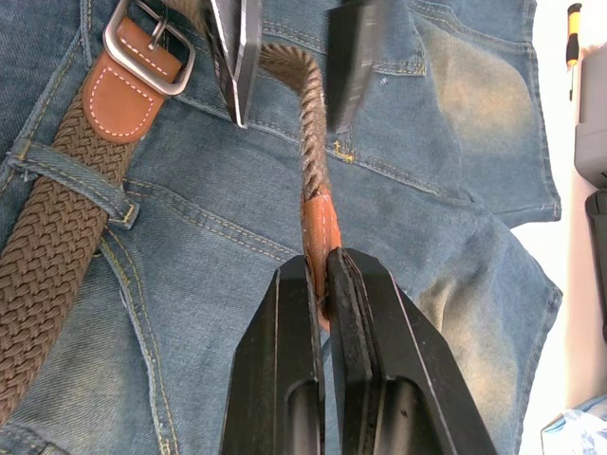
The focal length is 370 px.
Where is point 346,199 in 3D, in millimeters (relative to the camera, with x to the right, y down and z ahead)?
(31, -17, 259)

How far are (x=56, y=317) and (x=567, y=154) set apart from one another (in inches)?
21.40

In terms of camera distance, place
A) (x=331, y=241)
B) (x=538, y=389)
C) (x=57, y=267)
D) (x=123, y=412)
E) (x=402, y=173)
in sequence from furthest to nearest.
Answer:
(x=538, y=389)
(x=402, y=173)
(x=123, y=412)
(x=57, y=267)
(x=331, y=241)

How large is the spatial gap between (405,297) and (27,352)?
14.3 cm

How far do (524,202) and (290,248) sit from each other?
28.4cm

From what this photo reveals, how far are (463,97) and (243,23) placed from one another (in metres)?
0.296

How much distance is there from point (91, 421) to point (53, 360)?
1.32 inches

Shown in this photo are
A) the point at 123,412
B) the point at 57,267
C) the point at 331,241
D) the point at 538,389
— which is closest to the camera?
the point at 331,241

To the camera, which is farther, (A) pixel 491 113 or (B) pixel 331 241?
(A) pixel 491 113

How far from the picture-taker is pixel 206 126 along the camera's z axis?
0.693 ft

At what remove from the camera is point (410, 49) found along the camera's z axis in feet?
1.031

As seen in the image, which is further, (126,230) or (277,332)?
(126,230)

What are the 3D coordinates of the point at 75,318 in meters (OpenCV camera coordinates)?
(-0.102, 0.042, 0.166)

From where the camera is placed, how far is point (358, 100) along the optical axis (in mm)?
143

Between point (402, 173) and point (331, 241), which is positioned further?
point (402, 173)

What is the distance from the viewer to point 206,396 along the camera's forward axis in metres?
0.198

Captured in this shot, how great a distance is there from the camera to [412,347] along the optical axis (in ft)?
0.205

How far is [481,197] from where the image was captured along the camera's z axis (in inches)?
13.59

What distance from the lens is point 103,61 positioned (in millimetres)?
166

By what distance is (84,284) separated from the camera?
0.557 feet

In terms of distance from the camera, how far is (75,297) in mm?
155

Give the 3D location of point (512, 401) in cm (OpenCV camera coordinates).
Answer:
(18.7, 15.8, 32.8)

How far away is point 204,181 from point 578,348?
44.7 cm
